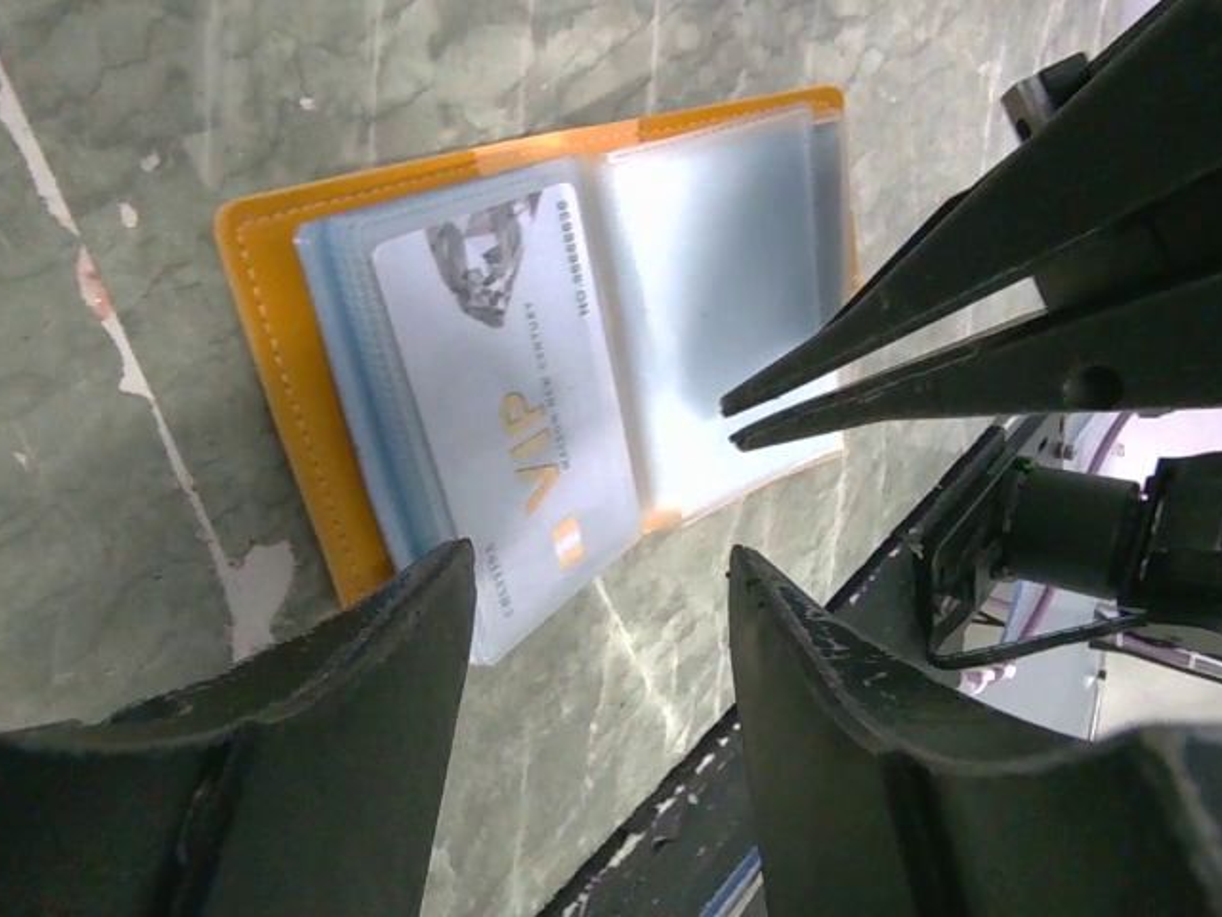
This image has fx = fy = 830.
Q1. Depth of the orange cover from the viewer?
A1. 131 mm

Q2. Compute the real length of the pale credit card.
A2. 87 mm

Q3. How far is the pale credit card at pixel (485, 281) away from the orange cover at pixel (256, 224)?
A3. 43 mm

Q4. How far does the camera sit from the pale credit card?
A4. 159 mm

